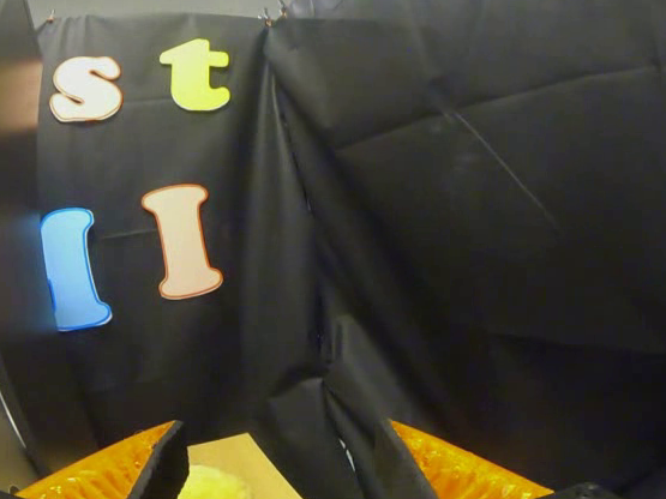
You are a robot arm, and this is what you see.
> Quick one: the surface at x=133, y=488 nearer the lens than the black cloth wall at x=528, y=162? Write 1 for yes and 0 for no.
1
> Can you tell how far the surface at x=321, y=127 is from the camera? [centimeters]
83.1
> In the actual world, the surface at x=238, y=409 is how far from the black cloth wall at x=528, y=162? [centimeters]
95.8
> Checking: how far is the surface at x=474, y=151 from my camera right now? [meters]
0.509
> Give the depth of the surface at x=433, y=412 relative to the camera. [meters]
0.760
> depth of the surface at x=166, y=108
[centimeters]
90.1
